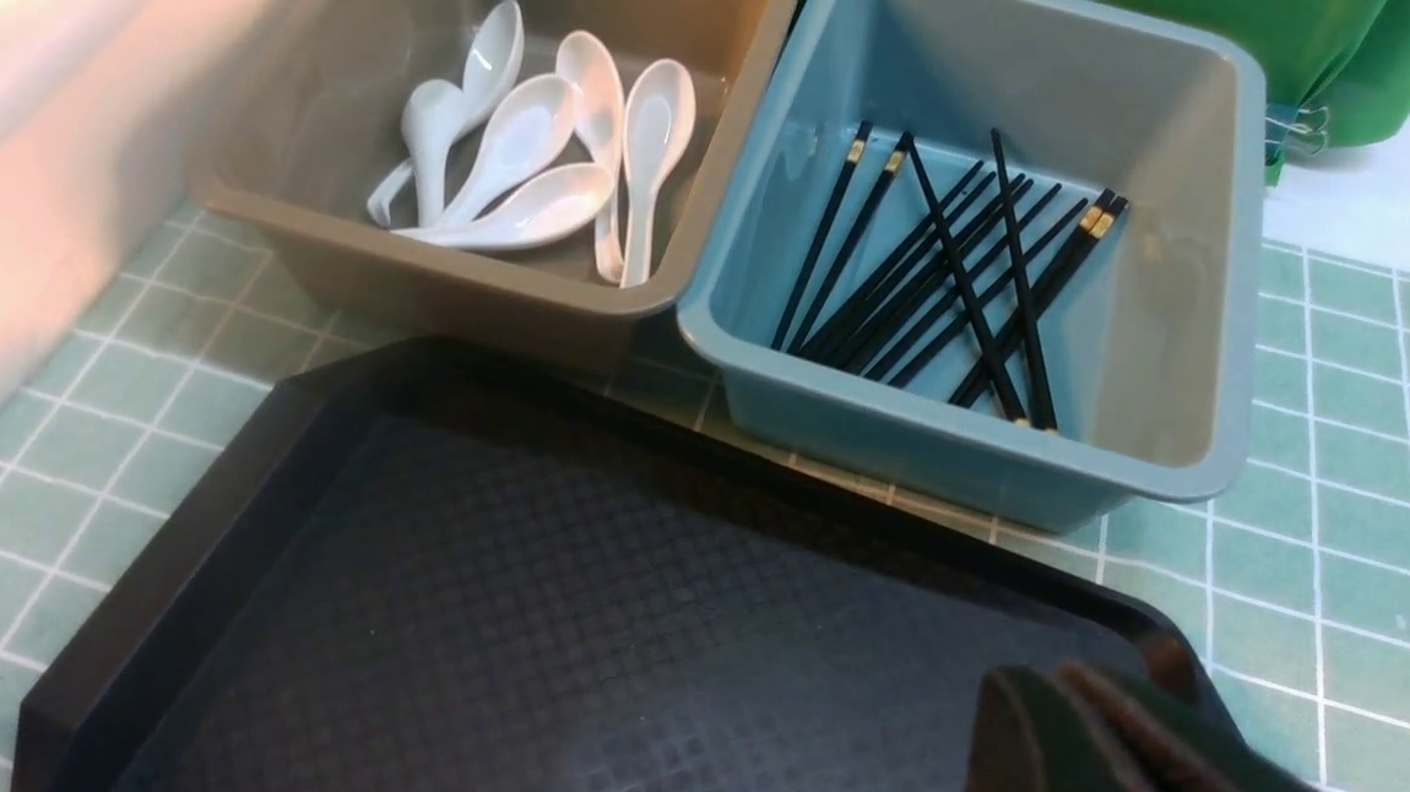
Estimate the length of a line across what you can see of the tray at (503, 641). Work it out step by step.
Actual span ≈ 43.1 cm
Edge pixels: (96, 611), (1154, 611)
Span in the image = 1154 - 96 = 1058 px
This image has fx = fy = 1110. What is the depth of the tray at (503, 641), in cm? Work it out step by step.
Distance from the camera = focal length * actual span / span in the image = 1110 * 43.1 / 1058 = 45.2 cm
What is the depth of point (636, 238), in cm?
57.8
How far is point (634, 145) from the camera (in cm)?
60.8
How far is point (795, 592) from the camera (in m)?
0.49
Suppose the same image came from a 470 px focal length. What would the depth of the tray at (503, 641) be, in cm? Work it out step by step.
Distance from the camera = focal length * actual span / span in the image = 470 * 43.1 / 1058 = 19.1 cm
